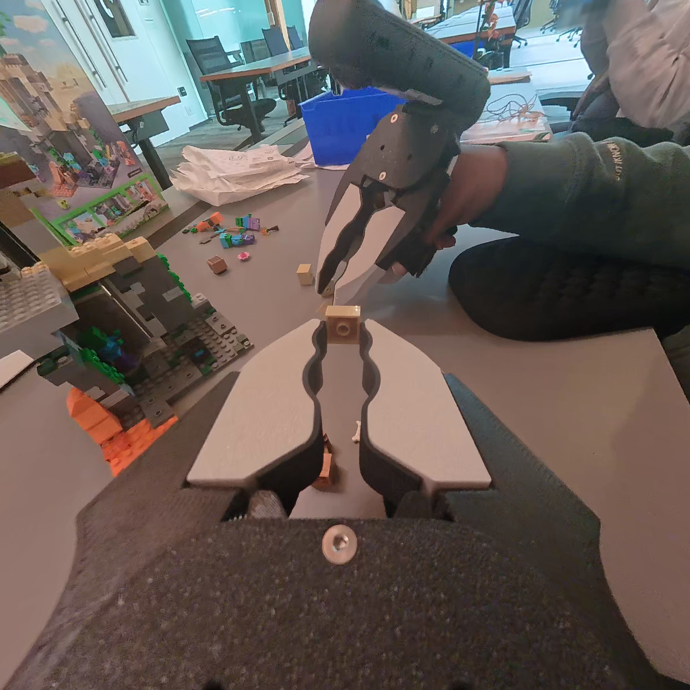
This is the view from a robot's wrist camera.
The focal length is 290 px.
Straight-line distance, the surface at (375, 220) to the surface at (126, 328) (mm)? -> 229 mm
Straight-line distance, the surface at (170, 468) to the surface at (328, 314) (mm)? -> 84 mm
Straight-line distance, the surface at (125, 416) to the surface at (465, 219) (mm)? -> 321 mm
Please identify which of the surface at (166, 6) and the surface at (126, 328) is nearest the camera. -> the surface at (126, 328)
